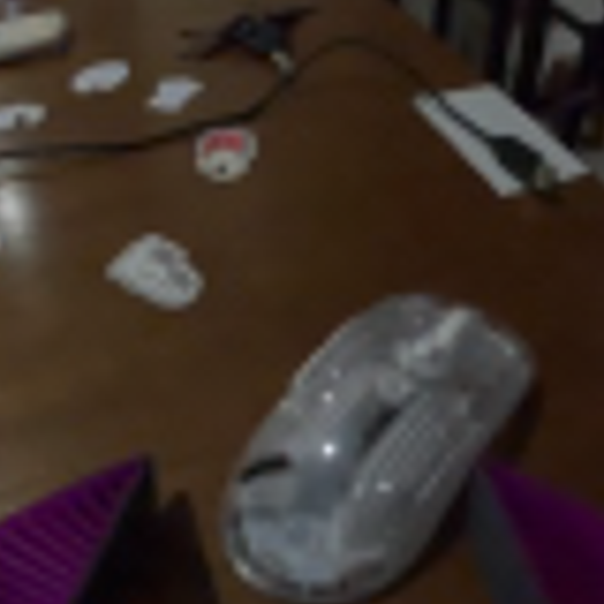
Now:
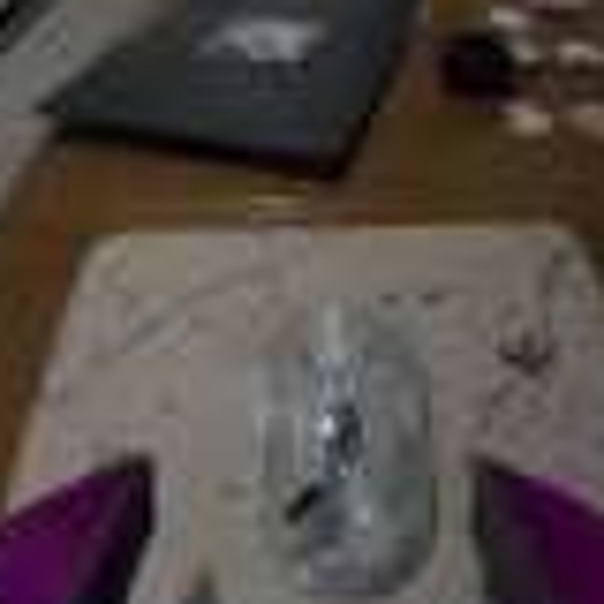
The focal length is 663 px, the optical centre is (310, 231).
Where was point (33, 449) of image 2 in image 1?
out of view
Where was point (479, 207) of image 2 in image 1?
out of view
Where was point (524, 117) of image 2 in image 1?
out of view
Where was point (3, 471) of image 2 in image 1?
out of view
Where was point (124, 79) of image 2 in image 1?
out of view
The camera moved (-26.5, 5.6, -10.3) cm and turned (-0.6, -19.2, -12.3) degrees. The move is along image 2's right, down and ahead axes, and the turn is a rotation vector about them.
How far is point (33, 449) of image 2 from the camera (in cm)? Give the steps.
Match in image 1: out of view, so can't triangulate
Estimated depth ≈ 25.4 cm
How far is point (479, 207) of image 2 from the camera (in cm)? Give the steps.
Match in image 1: out of view, so can't triangulate
Estimated depth ≈ 36.7 cm
